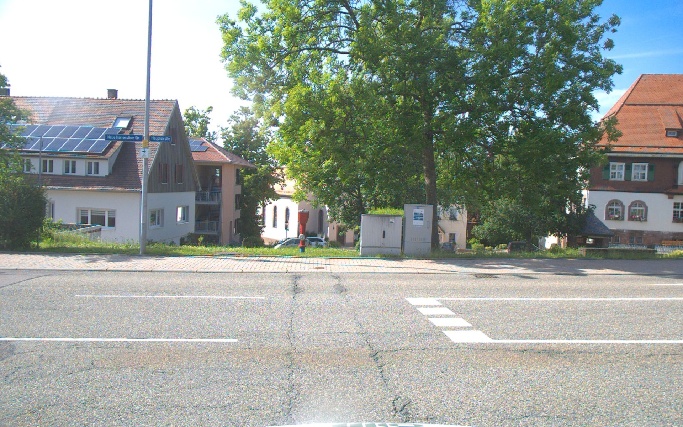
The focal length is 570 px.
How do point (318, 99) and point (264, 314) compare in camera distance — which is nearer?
point (264, 314)

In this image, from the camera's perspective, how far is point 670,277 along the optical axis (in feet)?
43.6

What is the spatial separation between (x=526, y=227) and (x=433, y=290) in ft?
133

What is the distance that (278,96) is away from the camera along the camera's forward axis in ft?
61.1

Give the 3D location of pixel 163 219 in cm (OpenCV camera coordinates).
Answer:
(-1341, 64, 4205)

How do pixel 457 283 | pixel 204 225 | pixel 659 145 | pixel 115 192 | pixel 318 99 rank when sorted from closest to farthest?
pixel 457 283 < pixel 318 99 < pixel 115 192 < pixel 659 145 < pixel 204 225

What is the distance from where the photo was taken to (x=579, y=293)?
10663 millimetres

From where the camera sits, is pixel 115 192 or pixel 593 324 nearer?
pixel 593 324

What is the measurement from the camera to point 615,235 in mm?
57650

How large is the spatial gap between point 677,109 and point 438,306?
60798 millimetres

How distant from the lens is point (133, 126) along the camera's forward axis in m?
41.4

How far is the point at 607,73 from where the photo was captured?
726 inches

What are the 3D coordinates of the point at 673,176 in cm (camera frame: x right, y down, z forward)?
(3194, -316, 5614)

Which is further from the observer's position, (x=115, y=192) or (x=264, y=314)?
(x=115, y=192)

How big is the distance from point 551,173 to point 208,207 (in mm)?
56316

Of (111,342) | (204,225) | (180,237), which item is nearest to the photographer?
(111,342)

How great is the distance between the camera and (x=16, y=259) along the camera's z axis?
14406 millimetres

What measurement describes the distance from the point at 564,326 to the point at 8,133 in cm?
1611

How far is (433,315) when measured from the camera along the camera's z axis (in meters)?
8.26

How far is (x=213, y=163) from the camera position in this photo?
61.6 m

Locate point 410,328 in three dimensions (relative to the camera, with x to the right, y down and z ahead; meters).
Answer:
(0.82, 1.46, 7.45)

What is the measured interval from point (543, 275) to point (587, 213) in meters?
40.2

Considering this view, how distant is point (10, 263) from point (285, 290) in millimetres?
7667
